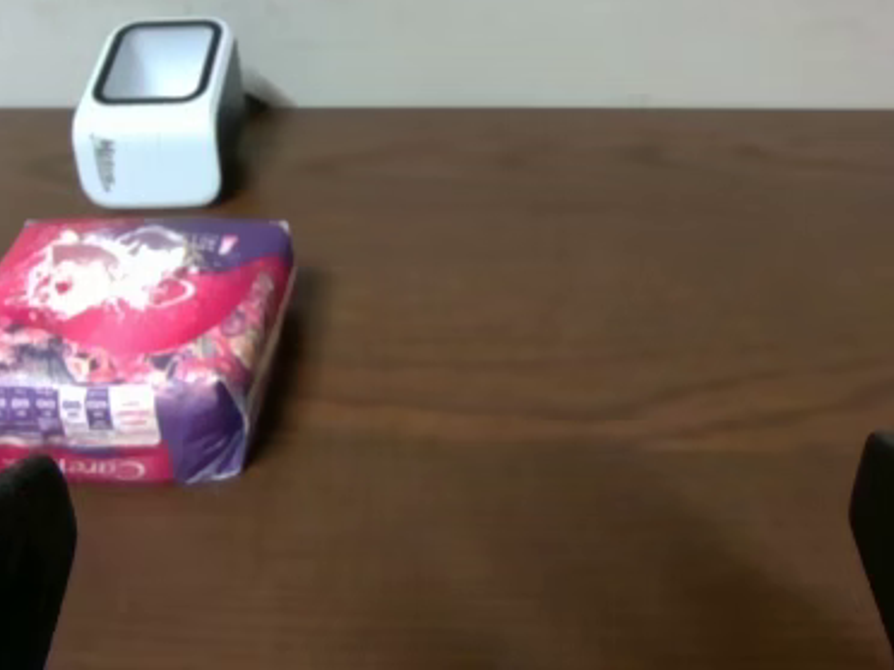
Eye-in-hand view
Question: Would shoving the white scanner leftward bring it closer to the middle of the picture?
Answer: no

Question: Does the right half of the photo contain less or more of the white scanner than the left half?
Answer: less

